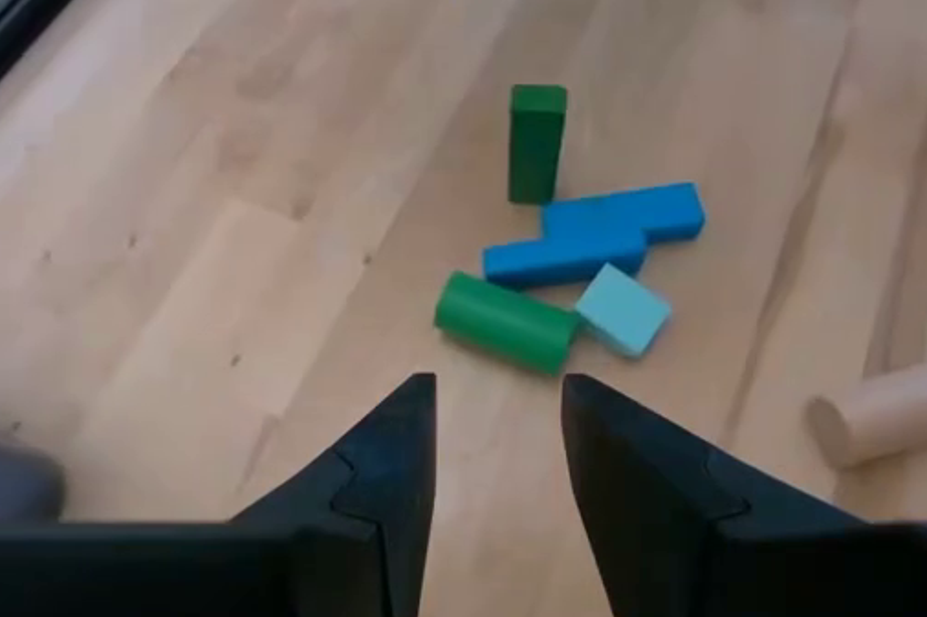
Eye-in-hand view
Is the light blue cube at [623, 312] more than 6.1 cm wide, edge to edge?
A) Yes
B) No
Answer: B) No
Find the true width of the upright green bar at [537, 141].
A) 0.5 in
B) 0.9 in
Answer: B) 0.9 in
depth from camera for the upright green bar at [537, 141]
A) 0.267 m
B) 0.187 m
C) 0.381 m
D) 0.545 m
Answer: A) 0.267 m
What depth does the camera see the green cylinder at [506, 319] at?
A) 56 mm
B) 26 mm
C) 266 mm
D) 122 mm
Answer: C) 266 mm
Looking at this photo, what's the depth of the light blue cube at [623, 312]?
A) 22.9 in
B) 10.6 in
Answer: B) 10.6 in
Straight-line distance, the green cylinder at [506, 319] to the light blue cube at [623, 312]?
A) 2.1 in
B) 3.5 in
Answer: A) 2.1 in
